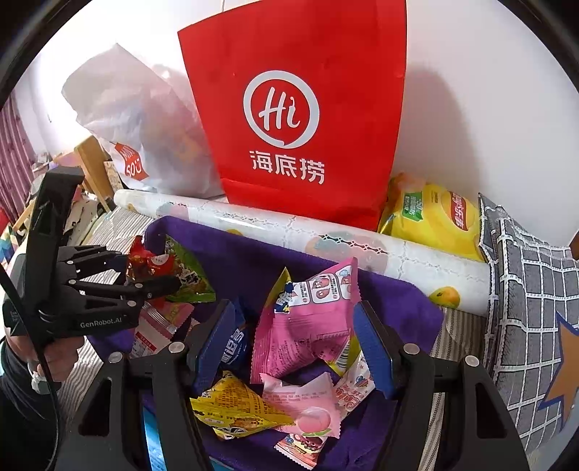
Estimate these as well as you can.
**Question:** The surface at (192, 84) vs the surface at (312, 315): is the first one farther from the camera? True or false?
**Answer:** true

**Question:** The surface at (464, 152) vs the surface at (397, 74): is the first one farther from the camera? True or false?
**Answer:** true

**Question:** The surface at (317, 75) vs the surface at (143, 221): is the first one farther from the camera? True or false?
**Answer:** false

